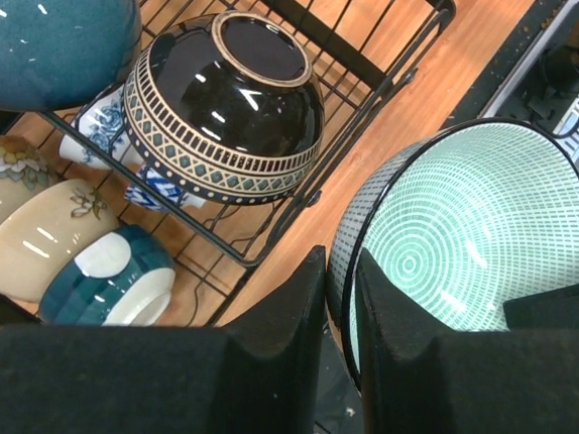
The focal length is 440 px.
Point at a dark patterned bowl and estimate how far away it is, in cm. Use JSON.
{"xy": [224, 110], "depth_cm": 20.0}
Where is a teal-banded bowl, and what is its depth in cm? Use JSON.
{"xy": [111, 287], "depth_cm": 34.8}
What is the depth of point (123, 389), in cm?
3.1
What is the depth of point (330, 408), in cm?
48.4
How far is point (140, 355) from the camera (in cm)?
3.3
